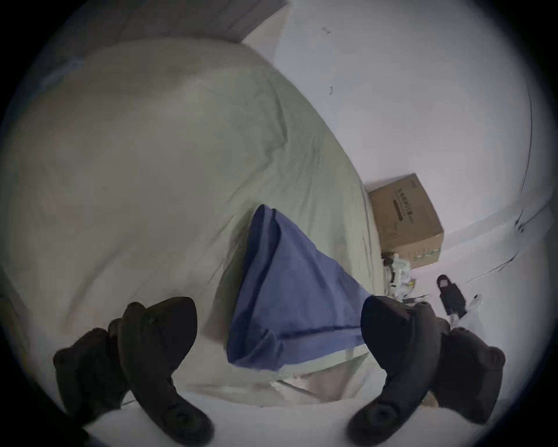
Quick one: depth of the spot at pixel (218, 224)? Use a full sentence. The camera sees the spot at pixel (218, 224) at a depth of 16.9 centimeters.
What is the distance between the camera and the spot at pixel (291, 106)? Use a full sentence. The distance between the camera and the spot at pixel (291, 106) comes out to 50.1 centimeters.
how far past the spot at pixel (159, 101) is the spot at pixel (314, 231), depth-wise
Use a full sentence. The spot at pixel (314, 231) is more remote from the camera than the spot at pixel (159, 101) by 17.2 centimeters.
